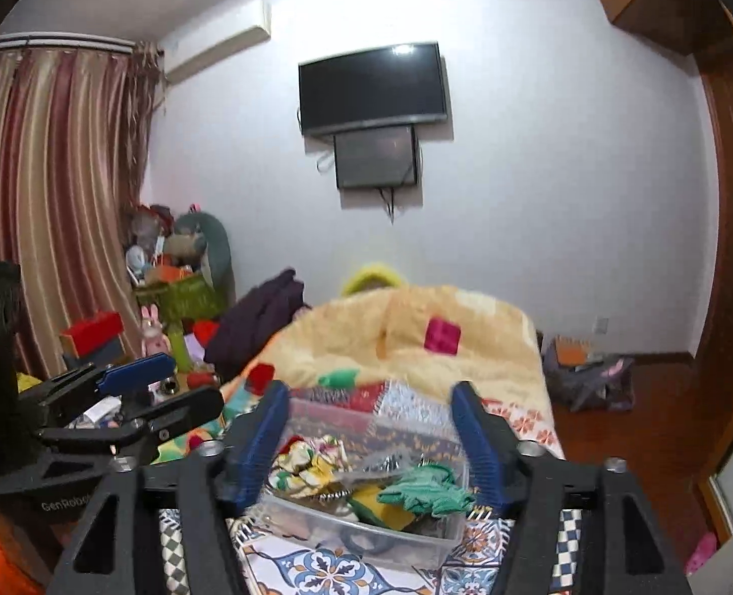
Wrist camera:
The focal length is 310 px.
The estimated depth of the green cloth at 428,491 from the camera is 8.7 inches.
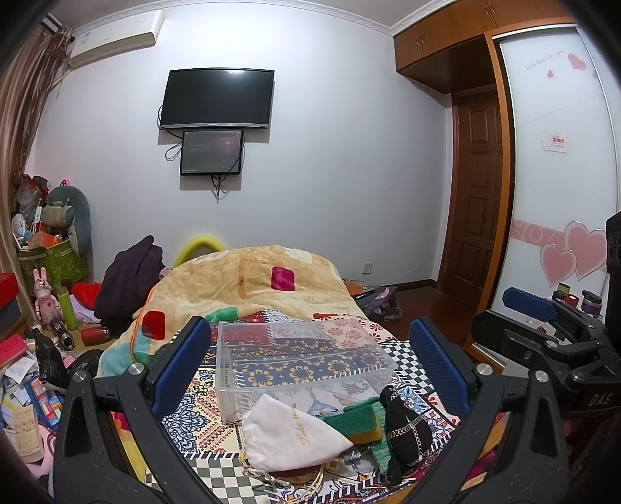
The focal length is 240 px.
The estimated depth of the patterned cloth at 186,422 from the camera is 8.9 inches.
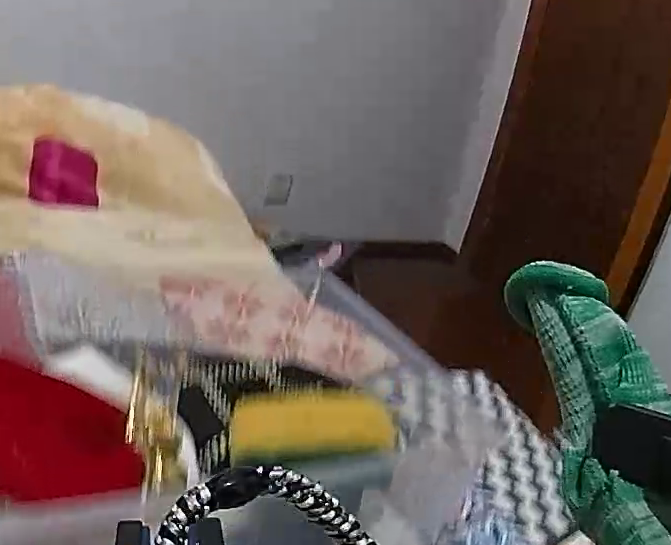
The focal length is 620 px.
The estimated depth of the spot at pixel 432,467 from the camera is 9.1 inches.
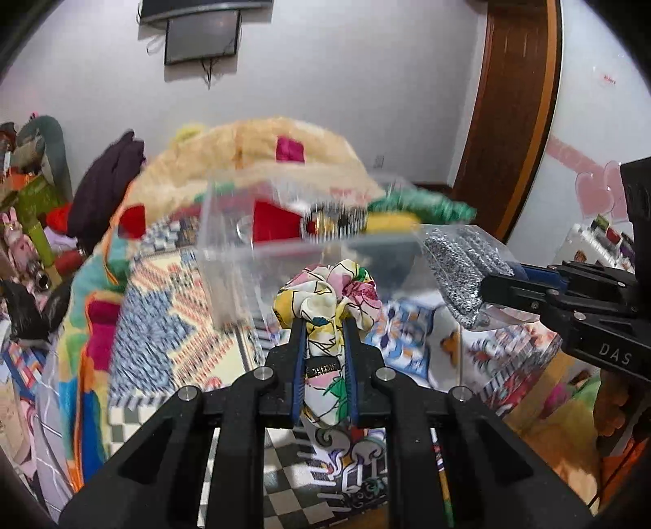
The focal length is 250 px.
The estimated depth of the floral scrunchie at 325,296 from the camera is 4.7 inches.
